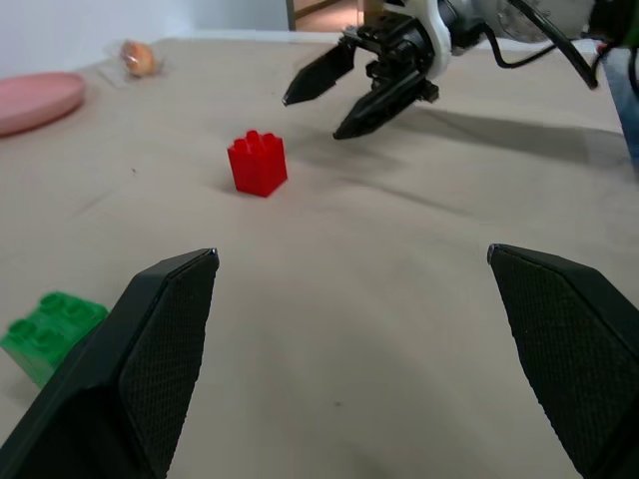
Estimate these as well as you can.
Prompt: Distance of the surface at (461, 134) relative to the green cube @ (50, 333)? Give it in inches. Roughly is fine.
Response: 14

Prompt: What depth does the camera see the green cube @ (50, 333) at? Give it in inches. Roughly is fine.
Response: 7

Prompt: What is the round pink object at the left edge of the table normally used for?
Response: It looks like a plate, which is normally used for serving or holding food.

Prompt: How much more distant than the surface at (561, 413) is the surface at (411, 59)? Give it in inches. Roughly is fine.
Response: 9

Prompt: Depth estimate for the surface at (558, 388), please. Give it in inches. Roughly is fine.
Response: 3

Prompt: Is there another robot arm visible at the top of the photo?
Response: Yes, at the upper right.

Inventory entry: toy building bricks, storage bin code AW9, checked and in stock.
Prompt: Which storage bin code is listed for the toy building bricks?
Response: The storage bin code listed is AW9.

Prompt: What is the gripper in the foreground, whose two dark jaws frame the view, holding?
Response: Nothing, its jaws are open.

